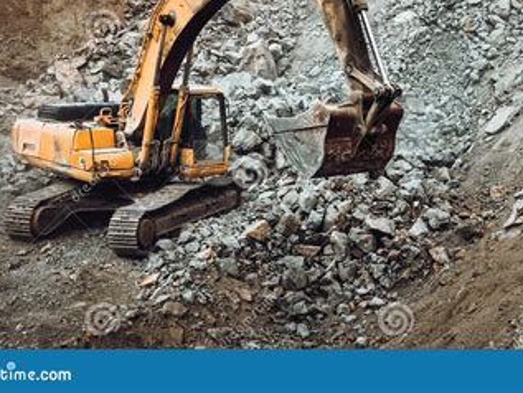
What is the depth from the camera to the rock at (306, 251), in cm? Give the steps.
Opposite edges: (294, 248), (320, 251)
True size across the line of sight ≈ 22.9 cm
Size in the image = sqrt((320 - 294)^2 + (251 - 248)^2) = 26 px
Focal length ≈ 920 px
Depth = focal length * true size / size in the image = 920 * 22.9 / 26 = 810.3 cm
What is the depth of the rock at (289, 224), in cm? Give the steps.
Opposite edges: (276, 226), (300, 226)
True size across the line of sight ≈ 21.8 cm
Size in the image = 300 - 276 = 24 px
Depth = focal length * true size / size in the image = 920 * 21.8 / 24 = 835.7 cm
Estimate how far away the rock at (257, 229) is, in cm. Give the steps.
Opposite edges: (244, 232), (270, 232)
True size across the line of sight ≈ 23.6 cm
Size in the image = 270 - 244 = 26 px
Depth = focal length * true size / size in the image = 920 * 23.6 / 26 = 835.1 cm
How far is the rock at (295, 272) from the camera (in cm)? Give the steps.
Opposite edges: (295, 255), (295, 290)
True size across the line of sight ≈ 29.0 cm
Size in the image = 290 - 255 = 35 px
Depth = focal length * true size / size in the image = 920 * 29.0 / 35 = 762.3 cm
